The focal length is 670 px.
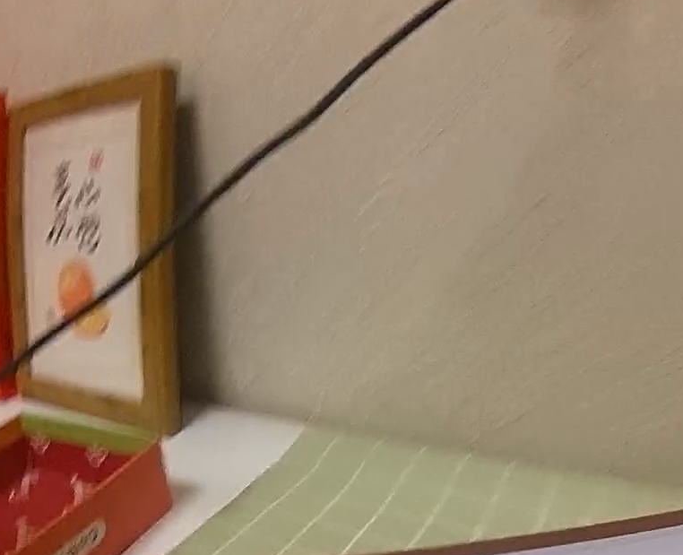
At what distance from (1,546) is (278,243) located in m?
0.35

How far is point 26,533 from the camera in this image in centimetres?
45.5

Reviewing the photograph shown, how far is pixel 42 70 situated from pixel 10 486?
46.9 cm

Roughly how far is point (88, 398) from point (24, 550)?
1.075ft

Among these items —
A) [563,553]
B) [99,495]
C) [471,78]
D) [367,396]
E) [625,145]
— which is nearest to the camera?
[563,553]

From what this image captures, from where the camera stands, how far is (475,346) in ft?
1.75

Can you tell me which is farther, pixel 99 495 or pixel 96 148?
pixel 96 148

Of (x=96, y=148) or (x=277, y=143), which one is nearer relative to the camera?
(x=277, y=143)

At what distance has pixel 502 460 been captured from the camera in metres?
0.50

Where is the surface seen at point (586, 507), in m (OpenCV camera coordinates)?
(0.175, 0.158, 0.431)

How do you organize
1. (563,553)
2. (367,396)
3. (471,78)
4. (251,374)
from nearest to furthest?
(563,553) < (471,78) < (367,396) < (251,374)

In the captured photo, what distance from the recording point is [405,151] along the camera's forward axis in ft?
1.73

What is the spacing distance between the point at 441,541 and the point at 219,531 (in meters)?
0.16

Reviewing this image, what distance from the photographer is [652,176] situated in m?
0.44

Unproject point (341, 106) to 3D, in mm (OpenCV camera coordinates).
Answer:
(-1, -143, 544)

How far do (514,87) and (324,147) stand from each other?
168 mm

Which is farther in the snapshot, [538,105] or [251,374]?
[251,374]

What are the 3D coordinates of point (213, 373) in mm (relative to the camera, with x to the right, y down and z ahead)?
(-131, 96, 672)

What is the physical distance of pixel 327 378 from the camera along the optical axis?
0.61 meters

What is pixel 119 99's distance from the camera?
59.4 centimetres

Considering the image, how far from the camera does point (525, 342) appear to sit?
512 mm

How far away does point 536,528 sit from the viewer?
0.42 metres

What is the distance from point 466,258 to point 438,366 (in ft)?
0.31
